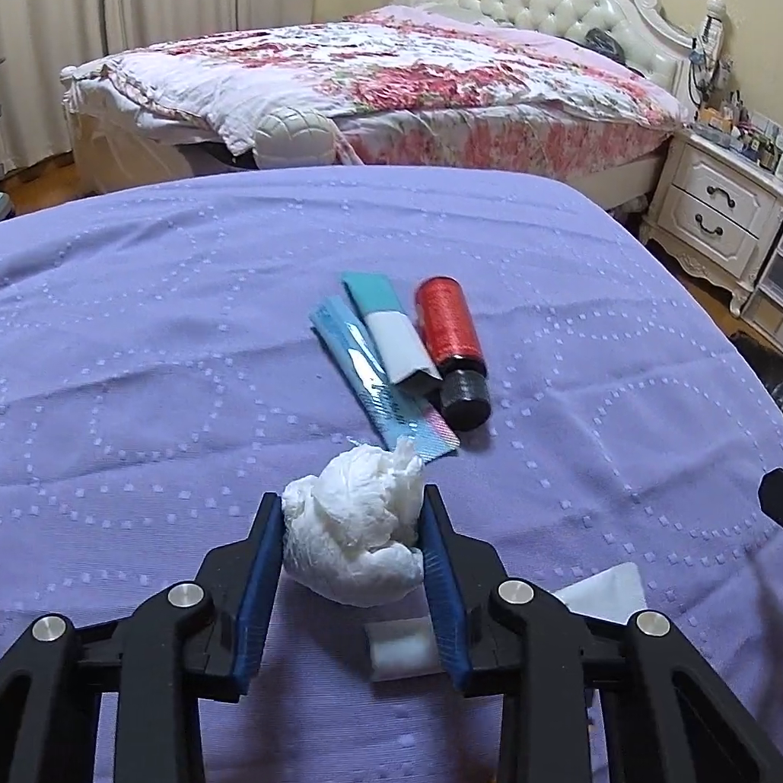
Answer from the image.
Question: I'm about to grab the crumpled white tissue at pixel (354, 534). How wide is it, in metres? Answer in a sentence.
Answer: The crumpled white tissue at pixel (354, 534) is approximately 0.030 m in width.

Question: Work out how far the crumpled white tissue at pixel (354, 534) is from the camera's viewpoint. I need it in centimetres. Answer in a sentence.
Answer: Relative to the camera, the crumpled white tissue at pixel (354, 534) sits at a depth of 9.7 cm.

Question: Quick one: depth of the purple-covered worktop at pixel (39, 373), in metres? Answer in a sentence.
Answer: The purple-covered worktop at pixel (39, 373) appears at a camera distance of 0.187 m.

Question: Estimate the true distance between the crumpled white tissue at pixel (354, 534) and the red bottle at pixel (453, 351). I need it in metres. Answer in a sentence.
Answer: Between the crumpled white tissue at pixel (354, 534) and the red bottle at pixel (453, 351), the distance is 0.100 m.

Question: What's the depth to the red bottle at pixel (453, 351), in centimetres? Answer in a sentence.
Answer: The range from the camera to the red bottle at pixel (453, 351) is 17.7 cm.

